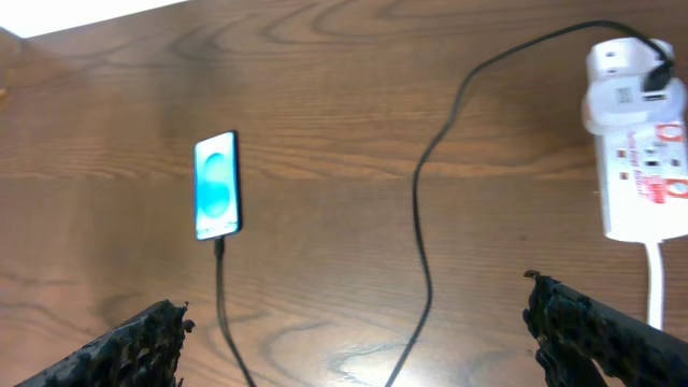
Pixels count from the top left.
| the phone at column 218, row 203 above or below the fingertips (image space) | Above. |
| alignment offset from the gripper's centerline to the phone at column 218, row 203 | 0.180 m to the left, 0.155 m down. |
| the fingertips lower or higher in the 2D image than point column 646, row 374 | Higher. |
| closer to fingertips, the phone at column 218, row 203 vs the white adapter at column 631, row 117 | The white adapter. |
